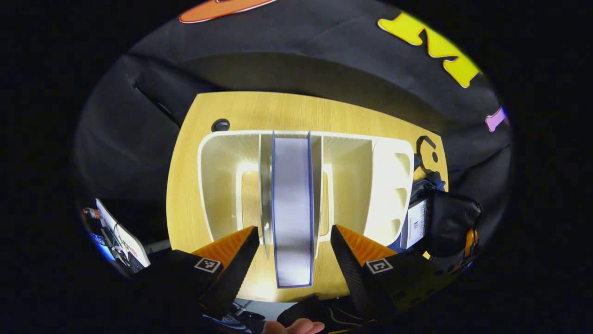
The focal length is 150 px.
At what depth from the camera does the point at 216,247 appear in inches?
3.47

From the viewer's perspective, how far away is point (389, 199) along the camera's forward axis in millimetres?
210

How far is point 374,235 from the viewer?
20.6 cm

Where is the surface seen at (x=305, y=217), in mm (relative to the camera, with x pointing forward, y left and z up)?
(119, -8, -47)

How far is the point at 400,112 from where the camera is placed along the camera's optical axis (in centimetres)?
39.3

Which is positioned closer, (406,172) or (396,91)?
(406,172)

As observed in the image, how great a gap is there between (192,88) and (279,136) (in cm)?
42.7

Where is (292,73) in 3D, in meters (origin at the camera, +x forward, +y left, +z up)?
(0.291, 0.010, 0.267)

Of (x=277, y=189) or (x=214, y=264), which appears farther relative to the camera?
(x=277, y=189)

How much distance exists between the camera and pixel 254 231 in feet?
0.447

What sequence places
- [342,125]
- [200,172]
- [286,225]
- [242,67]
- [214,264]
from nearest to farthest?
[214,264] < [286,225] < [200,172] < [242,67] < [342,125]

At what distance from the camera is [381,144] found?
0.642ft

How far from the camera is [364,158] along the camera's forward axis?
21.9 centimetres

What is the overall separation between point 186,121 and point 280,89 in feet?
0.994

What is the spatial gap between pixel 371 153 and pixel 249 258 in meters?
0.217

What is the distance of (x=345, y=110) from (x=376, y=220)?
14.80 inches

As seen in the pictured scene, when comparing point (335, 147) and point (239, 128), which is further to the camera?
point (239, 128)

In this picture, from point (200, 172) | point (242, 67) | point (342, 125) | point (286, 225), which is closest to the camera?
point (286, 225)

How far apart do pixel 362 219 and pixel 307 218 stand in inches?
5.83

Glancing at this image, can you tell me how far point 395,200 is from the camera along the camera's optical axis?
0.214m

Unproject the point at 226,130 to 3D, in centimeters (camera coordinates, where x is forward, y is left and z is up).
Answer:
(34.5, 18.4, 11.7)

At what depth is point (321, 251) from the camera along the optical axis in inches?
12.57

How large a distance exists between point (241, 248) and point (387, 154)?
241 millimetres
